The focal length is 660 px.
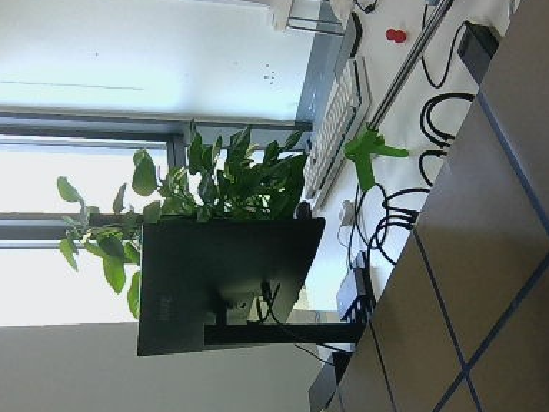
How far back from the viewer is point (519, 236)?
69.3cm

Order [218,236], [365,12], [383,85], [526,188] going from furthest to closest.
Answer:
[365,12]
[383,85]
[218,236]
[526,188]

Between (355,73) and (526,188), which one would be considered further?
(355,73)

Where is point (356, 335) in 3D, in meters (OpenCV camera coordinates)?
(0.161, 0.255, 1.281)

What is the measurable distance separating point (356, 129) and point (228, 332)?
501 mm

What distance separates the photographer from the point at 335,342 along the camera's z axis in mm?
1316

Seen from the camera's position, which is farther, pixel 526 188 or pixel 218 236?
pixel 218 236

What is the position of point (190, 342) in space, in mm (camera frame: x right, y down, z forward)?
(-178, 291, 1408)

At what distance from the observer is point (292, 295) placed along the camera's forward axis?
1341 millimetres

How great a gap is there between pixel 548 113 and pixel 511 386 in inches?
11.70

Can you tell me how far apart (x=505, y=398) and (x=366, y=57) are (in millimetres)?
831

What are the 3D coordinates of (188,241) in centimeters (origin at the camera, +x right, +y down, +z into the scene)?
(-14.8, 6.1, 114.7)

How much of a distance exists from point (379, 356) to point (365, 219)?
350mm

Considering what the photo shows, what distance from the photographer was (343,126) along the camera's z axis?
1409mm

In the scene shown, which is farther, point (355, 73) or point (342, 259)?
point (342, 259)

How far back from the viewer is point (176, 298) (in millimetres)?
1269

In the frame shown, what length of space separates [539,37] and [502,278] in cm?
25.8

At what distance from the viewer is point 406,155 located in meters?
1.161

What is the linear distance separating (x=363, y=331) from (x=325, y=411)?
330 millimetres

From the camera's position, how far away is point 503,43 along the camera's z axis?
72.6 centimetres

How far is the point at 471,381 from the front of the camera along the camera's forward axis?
0.790 metres

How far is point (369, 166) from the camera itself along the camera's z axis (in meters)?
1.157

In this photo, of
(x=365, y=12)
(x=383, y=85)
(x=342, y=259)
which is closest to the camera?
(x=383, y=85)
